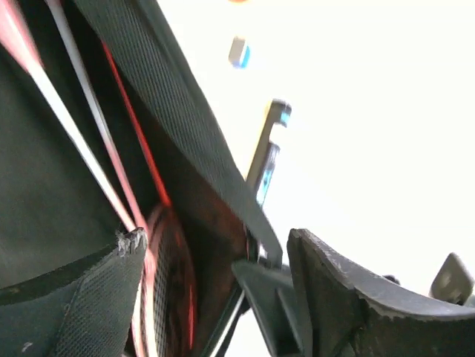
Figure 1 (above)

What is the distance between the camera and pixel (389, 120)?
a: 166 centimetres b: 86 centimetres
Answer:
b
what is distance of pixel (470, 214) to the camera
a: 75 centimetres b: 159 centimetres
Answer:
a
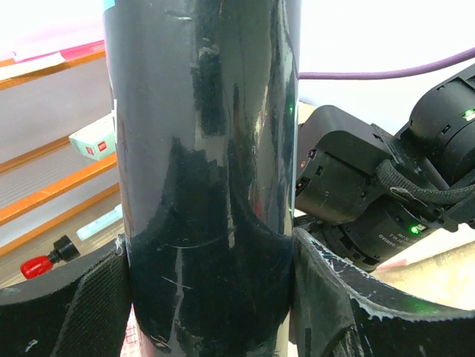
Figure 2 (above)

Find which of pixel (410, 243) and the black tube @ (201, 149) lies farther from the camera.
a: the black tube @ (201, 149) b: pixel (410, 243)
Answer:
b
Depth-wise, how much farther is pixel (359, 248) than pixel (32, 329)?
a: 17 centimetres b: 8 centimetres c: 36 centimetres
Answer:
a
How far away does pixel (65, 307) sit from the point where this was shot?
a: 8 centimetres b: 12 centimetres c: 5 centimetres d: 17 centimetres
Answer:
a
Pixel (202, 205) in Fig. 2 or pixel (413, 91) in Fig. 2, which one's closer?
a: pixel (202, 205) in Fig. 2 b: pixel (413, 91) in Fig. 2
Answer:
a
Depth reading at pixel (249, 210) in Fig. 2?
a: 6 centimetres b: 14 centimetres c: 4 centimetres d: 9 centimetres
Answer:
d
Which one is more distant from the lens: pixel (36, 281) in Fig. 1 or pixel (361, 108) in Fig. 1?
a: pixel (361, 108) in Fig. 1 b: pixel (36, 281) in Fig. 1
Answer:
a
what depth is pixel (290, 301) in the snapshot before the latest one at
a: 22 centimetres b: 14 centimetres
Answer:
a
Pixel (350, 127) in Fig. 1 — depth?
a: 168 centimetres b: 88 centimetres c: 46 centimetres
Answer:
b
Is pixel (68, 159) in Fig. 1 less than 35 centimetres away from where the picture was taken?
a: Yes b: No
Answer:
a
